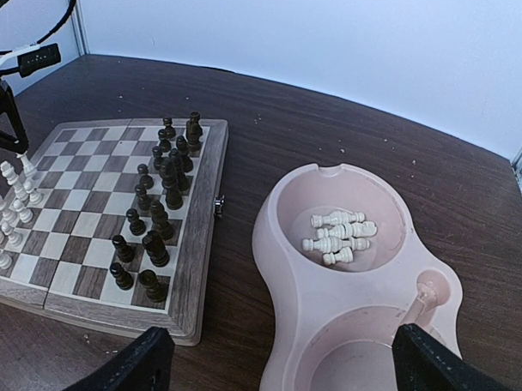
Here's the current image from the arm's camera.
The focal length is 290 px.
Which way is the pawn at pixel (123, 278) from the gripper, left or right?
Left for the pawn at pixel (123, 278).
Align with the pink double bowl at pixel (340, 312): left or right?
Right, I think.
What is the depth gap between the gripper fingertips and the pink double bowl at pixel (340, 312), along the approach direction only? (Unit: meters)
Estimated 0.077 meters.
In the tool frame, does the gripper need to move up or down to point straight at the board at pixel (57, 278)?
To aim directly at the board at pixel (57, 278), the end effector must shift, in its own frame, down.
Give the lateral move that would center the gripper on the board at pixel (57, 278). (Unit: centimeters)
Best guess: 20.3 centimeters to the left.
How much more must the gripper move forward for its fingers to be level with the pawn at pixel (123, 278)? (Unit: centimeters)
Approx. 9.6 centimeters.
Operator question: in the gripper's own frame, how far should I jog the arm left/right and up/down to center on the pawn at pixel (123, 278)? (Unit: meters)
To center the pawn at pixel (123, 278) on the tool axis, the gripper moves 0.128 meters to the left and 0.060 meters down.
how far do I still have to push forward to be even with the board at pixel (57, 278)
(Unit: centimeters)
Looks like 9.2 centimeters.
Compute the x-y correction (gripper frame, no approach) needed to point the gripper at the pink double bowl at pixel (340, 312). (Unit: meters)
The gripper should go 0.041 meters to the right and 0.068 meters down.
